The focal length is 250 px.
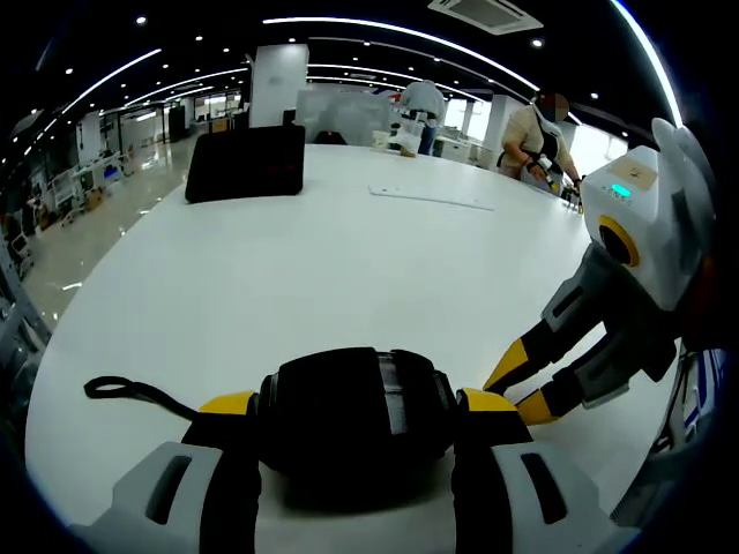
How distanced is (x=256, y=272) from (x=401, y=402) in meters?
0.215

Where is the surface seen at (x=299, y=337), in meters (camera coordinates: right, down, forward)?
(-0.052, 0.048, 0.192)

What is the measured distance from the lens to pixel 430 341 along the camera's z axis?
0.207 metres

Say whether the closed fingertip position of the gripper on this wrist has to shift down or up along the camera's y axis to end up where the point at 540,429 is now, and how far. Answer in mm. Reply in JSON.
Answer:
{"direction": "down", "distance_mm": 69}

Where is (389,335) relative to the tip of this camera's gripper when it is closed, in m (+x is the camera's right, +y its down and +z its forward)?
(0.020, -0.010, 0.093)

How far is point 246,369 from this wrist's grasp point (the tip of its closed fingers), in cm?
10.0

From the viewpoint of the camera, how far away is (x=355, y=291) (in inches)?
9.67

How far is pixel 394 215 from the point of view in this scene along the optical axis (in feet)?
1.310

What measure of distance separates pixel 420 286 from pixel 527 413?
17.5 centimetres

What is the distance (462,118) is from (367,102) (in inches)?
232.19

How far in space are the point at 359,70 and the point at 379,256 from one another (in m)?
6.712

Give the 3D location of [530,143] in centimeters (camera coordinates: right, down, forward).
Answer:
(105.4, -85.3, 108.8)

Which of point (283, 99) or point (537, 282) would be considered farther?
point (283, 99)

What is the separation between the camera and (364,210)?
396 mm

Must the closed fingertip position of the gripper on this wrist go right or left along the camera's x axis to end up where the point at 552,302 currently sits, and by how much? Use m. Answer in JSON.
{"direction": "right", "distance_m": 0.122}

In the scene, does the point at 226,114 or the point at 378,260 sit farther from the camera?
the point at 226,114

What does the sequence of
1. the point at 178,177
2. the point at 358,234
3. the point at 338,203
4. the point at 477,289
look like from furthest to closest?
the point at 178,177 > the point at 338,203 > the point at 358,234 > the point at 477,289

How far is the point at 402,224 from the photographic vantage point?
0.376 metres

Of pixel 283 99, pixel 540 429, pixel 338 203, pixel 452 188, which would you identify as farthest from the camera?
pixel 283 99

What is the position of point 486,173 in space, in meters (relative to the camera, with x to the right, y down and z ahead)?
(0.585, -0.499, 0.970)

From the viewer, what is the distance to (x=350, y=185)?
1.629 feet

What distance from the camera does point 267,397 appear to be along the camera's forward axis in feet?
0.271

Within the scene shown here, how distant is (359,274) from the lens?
0.878 ft

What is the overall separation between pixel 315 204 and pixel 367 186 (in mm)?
161

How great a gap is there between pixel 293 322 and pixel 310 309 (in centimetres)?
2.2

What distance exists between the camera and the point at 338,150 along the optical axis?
0.813m

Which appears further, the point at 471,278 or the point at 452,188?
the point at 452,188
